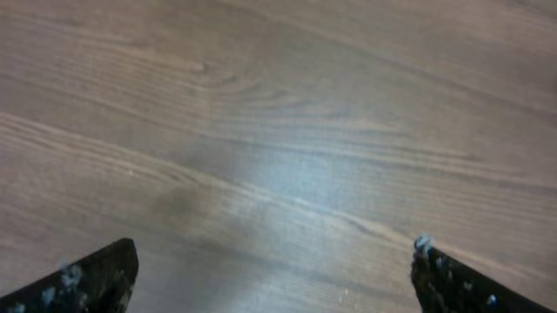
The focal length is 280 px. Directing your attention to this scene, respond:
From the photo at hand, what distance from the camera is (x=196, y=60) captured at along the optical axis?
0.335 m

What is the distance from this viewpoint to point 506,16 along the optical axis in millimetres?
406

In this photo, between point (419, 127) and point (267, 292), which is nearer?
point (267, 292)

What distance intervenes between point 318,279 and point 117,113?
0.292 m

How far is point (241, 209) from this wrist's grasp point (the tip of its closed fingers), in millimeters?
226

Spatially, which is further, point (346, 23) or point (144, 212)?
point (346, 23)

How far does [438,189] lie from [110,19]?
0.446 metres

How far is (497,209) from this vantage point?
0.359 m

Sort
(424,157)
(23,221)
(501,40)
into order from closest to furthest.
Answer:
1. (23,221)
2. (424,157)
3. (501,40)

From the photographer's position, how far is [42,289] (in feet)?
0.198

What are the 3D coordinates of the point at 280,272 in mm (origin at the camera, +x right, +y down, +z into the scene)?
(1, 128, 312)

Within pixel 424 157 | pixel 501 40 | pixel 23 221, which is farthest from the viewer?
pixel 501 40

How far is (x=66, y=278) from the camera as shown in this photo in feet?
0.215

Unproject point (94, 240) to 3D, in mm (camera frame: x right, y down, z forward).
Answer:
(-193, 87, 292)

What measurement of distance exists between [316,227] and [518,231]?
0.266 meters

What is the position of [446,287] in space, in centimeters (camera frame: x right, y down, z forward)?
(4.7, 3.6, 7.8)

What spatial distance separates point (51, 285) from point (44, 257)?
299mm

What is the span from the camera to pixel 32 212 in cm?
28.8

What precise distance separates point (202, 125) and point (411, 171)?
0.259 metres

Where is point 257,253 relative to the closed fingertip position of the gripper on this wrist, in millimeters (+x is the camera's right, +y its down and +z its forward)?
(-24, 73, 216)

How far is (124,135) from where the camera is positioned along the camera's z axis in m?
0.311

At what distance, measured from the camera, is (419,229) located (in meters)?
0.340

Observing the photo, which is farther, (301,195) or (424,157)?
(424,157)

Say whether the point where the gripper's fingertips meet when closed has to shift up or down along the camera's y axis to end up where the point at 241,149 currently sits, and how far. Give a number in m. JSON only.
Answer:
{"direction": "up", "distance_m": 0.043}

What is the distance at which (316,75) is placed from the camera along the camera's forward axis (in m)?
0.352

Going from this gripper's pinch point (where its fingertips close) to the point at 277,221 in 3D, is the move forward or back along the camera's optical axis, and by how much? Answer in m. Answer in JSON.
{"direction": "forward", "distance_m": 0.224}

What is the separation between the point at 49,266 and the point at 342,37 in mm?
420
